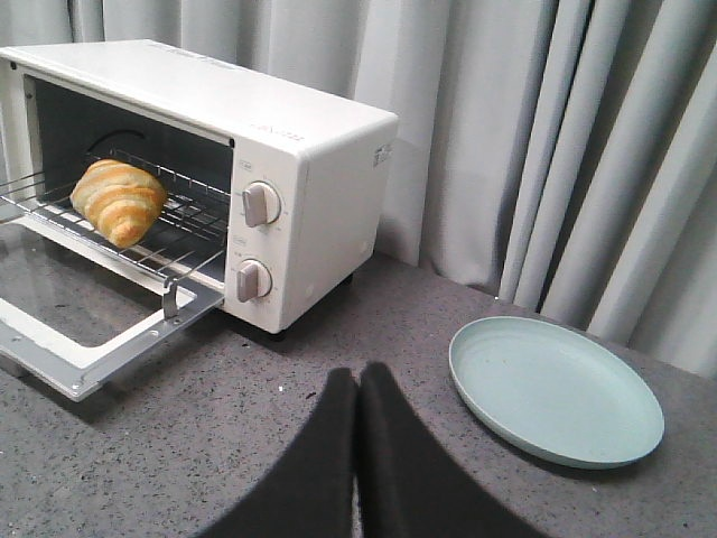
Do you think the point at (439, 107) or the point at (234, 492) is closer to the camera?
point at (234, 492)
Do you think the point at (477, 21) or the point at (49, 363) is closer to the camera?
point at (49, 363)
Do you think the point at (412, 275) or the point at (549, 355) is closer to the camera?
point at (549, 355)
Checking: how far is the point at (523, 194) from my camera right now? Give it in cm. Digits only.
64.8
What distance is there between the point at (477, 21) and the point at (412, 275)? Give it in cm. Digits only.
31.0
